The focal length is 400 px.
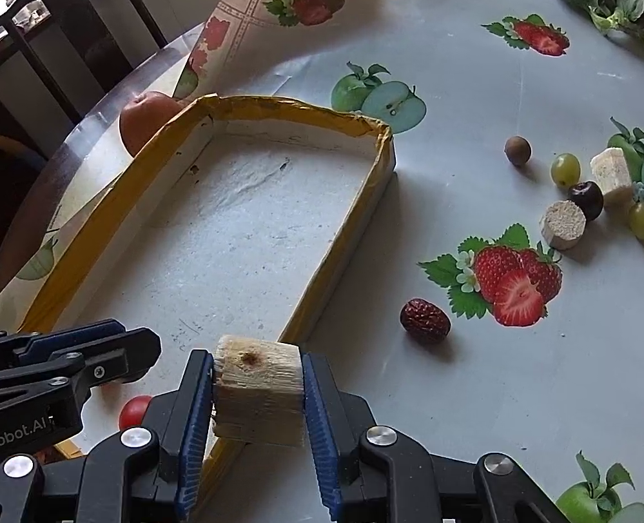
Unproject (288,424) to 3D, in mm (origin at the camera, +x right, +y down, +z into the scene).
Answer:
(-9, 52, 120)

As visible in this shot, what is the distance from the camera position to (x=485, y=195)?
0.267 m

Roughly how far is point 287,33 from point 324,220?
0.257 m

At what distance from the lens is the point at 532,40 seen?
1.009 ft

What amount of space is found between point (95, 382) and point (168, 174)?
9.06 inches

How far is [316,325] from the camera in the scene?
24.0 cm

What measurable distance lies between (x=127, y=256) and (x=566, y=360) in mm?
328

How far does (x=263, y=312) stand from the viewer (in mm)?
249

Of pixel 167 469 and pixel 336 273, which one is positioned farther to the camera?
pixel 336 273

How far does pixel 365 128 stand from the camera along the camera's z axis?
0.281 meters

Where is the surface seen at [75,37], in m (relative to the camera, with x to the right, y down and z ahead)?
(-0.685, -0.665, 0.854)

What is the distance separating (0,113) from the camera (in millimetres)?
859

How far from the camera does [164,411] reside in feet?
0.283

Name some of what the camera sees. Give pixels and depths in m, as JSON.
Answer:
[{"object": "pale cut chunk", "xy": [258, 399], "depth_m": 0.116}]

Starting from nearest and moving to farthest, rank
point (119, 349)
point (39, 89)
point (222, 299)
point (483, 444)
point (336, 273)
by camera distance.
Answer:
point (119, 349)
point (483, 444)
point (336, 273)
point (222, 299)
point (39, 89)

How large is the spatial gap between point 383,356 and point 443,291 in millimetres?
55

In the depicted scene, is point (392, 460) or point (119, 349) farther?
point (119, 349)

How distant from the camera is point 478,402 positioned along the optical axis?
195mm
